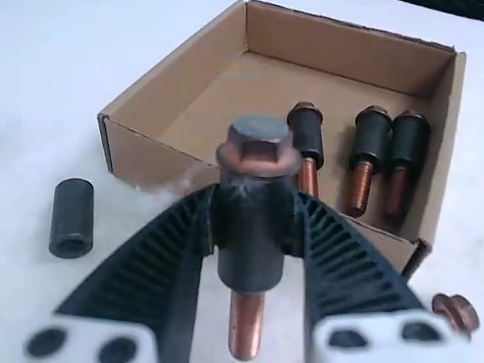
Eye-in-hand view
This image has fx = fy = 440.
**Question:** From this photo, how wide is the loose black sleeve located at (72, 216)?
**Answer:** 0.7 in wide.

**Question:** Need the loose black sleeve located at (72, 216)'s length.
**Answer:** 1.6 in.

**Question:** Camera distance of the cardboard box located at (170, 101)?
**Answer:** It's about 10.1 in away.

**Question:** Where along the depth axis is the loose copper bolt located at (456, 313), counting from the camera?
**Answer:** Its depth is about 6.8 in.

